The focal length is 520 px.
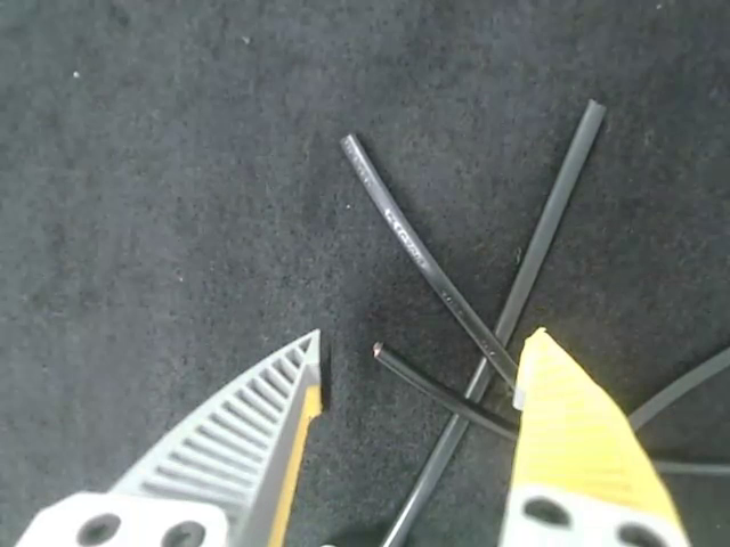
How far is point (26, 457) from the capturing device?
5.91 inches

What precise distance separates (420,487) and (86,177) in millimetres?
122

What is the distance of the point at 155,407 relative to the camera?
0.145 meters

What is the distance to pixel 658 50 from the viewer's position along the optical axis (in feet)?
0.408

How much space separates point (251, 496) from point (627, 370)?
10.4cm

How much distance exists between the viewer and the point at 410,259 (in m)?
0.135

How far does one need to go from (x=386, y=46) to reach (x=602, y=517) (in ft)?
0.354

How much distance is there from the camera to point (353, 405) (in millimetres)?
141

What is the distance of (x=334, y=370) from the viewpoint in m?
0.140

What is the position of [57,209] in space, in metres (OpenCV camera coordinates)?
(-0.078, -0.015, 0.138)

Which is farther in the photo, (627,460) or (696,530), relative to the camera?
(696,530)

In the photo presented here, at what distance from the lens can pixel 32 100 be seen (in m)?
0.134

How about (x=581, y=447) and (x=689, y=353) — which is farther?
(x=689, y=353)

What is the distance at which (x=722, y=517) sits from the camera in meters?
0.141

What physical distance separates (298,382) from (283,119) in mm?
66

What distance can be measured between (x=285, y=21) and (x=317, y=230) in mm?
52

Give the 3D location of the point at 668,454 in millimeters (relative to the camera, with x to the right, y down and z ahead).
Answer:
(85, 50, 139)

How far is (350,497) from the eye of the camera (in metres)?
0.145

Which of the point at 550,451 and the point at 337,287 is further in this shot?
the point at 337,287

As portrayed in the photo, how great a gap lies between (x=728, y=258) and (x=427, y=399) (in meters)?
0.084

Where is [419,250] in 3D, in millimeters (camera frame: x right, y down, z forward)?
(17, -4, 134)
